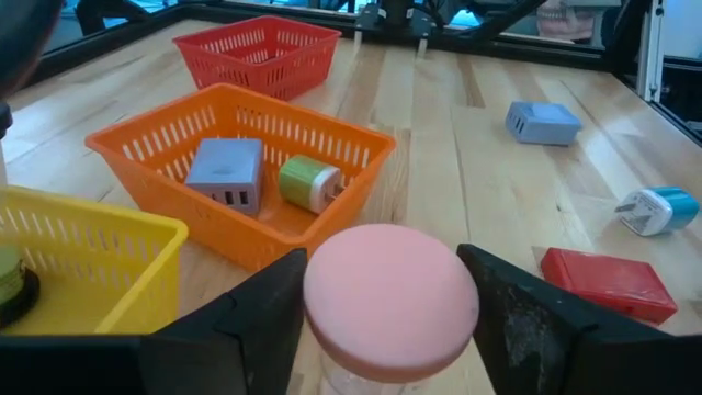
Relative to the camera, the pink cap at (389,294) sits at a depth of 3.4 inches.
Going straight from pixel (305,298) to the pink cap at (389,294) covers 0.8 inches.
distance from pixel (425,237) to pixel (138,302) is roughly 4.3 inches
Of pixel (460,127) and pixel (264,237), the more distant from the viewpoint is pixel (460,127).
